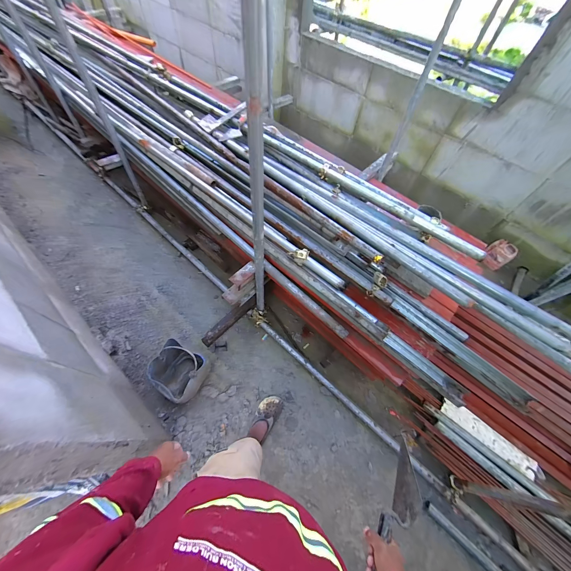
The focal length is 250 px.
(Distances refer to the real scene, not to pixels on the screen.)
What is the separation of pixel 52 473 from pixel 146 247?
5.150 ft

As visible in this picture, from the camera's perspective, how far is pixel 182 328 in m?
1.639

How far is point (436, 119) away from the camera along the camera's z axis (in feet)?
6.087

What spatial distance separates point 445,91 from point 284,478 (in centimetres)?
260.8

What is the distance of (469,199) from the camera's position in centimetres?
208.5

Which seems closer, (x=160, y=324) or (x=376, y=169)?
(x=160, y=324)

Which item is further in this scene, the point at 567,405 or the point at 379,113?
the point at 379,113

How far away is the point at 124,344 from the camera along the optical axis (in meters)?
1.529

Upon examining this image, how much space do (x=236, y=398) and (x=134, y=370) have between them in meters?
0.638

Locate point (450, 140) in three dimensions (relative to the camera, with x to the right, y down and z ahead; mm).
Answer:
(1276, -1117, 1899)

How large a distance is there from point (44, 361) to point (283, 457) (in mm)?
1148

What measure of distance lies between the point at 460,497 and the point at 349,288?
118.5 cm

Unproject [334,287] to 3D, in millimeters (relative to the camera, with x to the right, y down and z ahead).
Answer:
(231, 11, 1151)

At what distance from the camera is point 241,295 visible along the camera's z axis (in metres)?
1.361

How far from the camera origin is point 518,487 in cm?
122.3

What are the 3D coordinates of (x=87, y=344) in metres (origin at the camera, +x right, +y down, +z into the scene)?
(-1.066, 0.315, 1.323)

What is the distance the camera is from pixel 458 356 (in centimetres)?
104.9

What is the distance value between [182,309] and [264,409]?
2.827ft

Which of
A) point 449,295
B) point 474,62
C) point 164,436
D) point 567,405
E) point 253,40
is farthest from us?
point 474,62

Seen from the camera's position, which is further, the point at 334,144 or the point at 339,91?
the point at 334,144

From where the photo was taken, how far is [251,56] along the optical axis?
1.838 ft

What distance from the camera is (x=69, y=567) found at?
150 mm

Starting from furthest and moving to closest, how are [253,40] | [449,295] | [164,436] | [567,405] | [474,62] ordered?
[474,62], [567,405], [164,436], [449,295], [253,40]
